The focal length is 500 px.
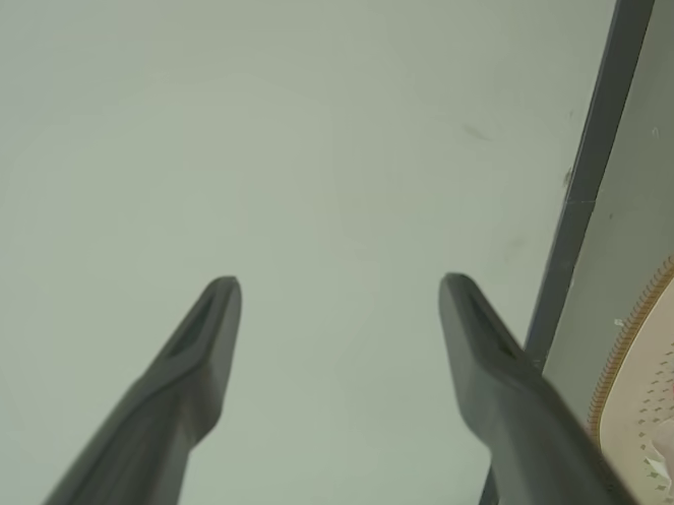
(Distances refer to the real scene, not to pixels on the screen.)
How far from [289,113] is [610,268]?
45.2 cm

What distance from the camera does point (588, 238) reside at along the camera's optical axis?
70.2 cm

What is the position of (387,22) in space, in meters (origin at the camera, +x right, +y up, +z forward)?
(0.048, 0.222, 0.502)

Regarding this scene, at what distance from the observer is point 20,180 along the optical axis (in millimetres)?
502

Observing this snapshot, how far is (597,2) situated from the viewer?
1.770ft

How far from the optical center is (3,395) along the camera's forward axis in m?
0.634

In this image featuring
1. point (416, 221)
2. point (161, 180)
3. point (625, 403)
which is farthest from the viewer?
point (416, 221)

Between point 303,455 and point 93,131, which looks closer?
point 93,131

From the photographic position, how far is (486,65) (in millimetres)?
548

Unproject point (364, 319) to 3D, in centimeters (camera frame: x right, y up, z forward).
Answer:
(3.7, -9.3, 70.7)

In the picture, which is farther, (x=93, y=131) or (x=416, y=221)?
(x=416, y=221)

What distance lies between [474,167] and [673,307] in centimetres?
27.3

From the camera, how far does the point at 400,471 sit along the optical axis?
924mm

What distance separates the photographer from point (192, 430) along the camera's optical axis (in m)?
0.083

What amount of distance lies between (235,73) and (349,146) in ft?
0.468

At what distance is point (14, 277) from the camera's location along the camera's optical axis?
1.825 feet

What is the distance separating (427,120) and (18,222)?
453 mm

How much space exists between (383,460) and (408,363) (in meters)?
0.238

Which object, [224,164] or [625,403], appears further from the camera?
[224,164]

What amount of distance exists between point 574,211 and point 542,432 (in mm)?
668

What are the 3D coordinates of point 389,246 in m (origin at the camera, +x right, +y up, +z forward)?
(0.066, 0.008, 0.648)

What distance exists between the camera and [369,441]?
0.857 metres

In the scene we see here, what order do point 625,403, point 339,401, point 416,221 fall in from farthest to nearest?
point 339,401, point 416,221, point 625,403
